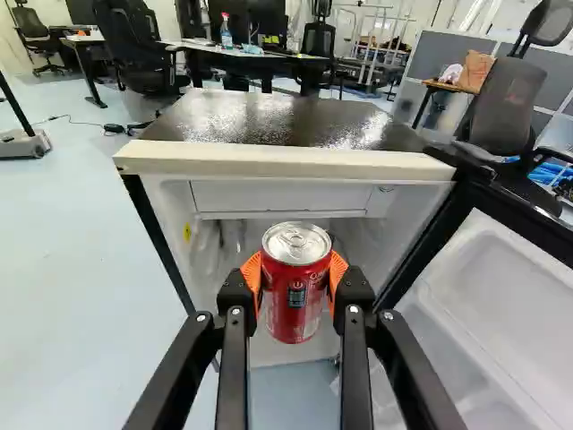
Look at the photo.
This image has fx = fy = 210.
open mini-fridge (x, y) - <281, 163>
the red soda can distance from viewpoint - 158 millimetres.
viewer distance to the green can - Not in view.
